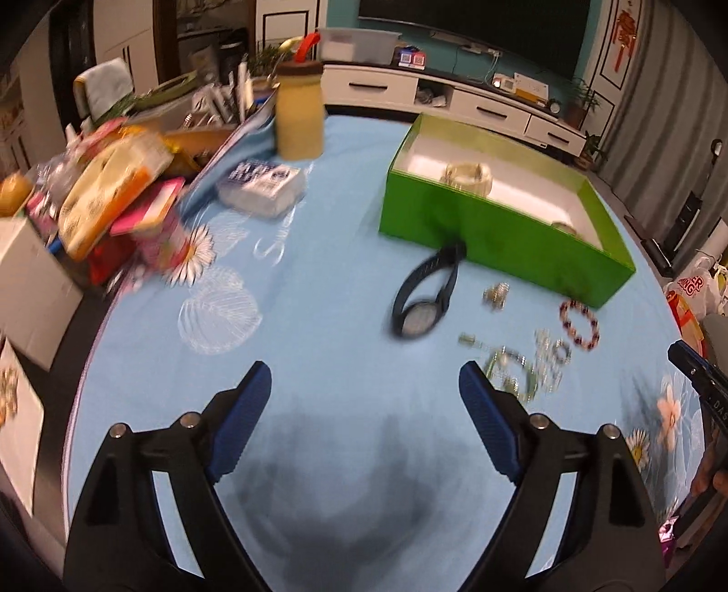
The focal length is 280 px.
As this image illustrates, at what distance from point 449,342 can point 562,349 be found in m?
0.120

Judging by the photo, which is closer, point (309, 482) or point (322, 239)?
point (309, 482)

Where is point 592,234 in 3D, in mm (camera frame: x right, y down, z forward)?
(305, -72, 276)

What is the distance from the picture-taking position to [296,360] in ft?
0.610

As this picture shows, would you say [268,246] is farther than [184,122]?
No

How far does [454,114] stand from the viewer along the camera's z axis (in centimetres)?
151.2

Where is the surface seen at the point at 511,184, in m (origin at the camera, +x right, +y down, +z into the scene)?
(0.226, -0.159, 0.364)

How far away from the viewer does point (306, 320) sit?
0.206 metres

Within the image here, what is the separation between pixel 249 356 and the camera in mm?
183

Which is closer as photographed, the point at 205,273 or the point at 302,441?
the point at 302,441

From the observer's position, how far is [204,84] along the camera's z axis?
308 mm

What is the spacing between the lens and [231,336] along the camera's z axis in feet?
0.625

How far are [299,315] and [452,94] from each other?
72.85 inches

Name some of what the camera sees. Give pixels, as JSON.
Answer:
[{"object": "bag", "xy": [691, 286]}]

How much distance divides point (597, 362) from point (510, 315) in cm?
11.8

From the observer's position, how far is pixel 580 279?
0.725 ft

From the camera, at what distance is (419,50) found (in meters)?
1.267

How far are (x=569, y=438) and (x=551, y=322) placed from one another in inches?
7.99
